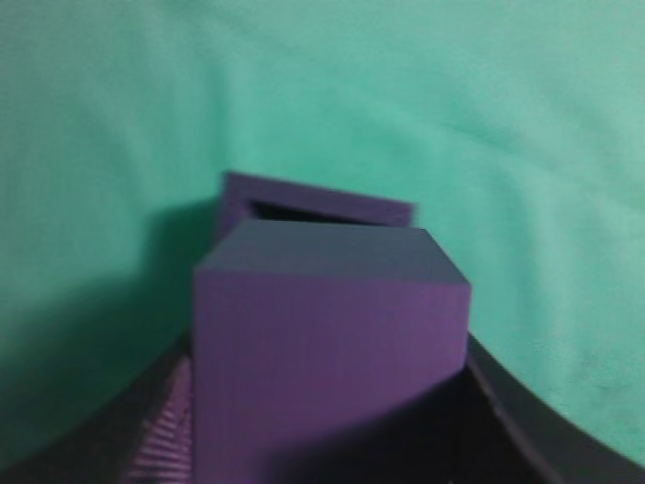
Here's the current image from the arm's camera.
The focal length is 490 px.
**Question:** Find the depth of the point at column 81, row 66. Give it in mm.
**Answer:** I'd say 321 millimeters.

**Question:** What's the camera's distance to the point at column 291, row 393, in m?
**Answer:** 0.095 meters, roughly.

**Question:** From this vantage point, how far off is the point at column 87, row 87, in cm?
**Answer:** Roughly 32.0 centimeters.

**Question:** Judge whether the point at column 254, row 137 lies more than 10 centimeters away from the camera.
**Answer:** yes

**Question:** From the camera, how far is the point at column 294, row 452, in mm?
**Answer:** It's 98 millimeters away.

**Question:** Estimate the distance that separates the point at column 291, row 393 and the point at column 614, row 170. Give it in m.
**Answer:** Somewhere around 0.233 meters.

